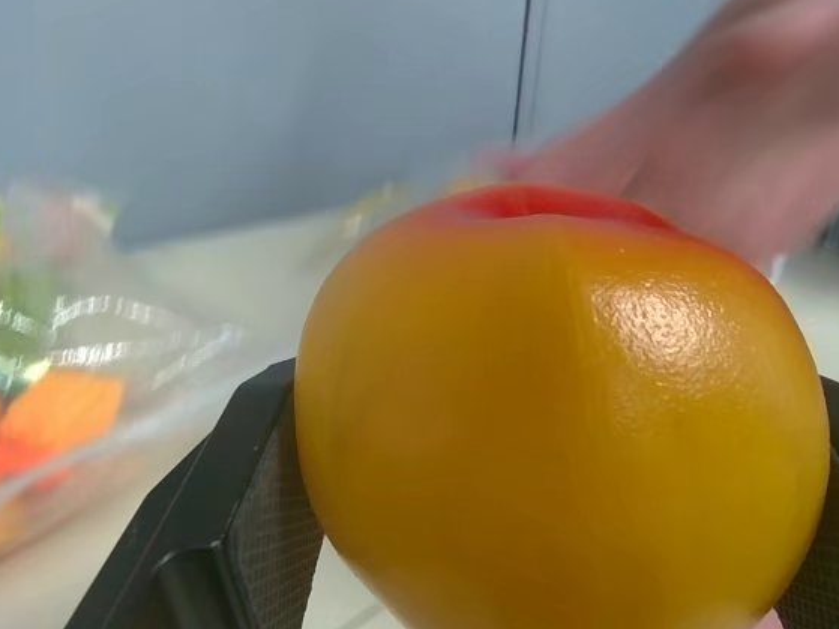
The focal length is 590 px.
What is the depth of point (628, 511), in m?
0.056
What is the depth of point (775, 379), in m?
0.062
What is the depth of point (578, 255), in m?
0.061
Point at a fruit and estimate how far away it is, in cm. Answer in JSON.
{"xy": [560, 437], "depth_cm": 5.6}
